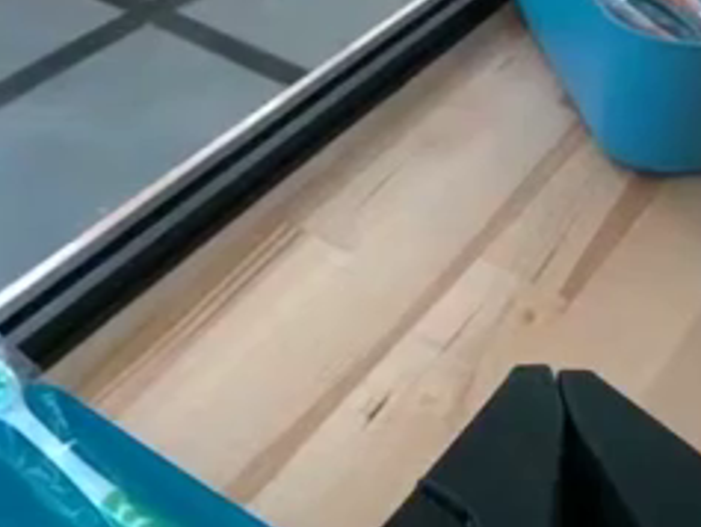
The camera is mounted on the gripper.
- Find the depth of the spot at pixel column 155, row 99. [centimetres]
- Around 198.5 cm.
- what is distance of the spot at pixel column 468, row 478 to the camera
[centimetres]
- Around 7.6 cm.
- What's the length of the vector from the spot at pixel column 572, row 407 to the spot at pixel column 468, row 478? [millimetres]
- Around 19 mm.
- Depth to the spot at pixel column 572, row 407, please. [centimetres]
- Around 9.1 cm.
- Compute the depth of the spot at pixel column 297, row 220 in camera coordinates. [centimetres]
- Around 41.4 cm.
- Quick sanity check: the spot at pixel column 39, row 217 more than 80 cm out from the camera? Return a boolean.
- True
